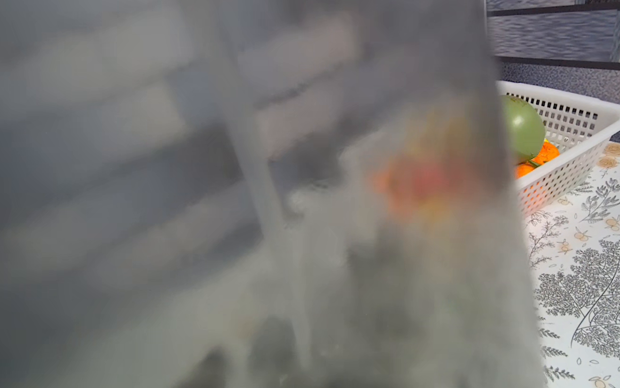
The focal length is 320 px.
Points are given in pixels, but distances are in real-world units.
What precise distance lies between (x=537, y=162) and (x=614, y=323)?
0.210 meters

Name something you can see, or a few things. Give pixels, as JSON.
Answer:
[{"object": "blurred smoky bottle", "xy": [233, 201]}]

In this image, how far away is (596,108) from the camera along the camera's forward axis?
0.404 m

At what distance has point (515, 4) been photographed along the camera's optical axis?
0.602 meters

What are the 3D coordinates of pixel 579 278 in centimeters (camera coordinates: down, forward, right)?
(9.1, 33.4, 31.3)

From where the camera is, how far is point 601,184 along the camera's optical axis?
0.424 meters

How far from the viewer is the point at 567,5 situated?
0.520 meters

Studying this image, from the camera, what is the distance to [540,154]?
426 mm

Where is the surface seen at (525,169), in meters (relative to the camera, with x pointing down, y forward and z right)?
(-0.031, 0.402, 0.297)

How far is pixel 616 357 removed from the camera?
267 mm

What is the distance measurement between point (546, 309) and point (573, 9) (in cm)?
52.0

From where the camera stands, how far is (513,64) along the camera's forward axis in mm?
658

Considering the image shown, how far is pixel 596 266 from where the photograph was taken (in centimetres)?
33.7
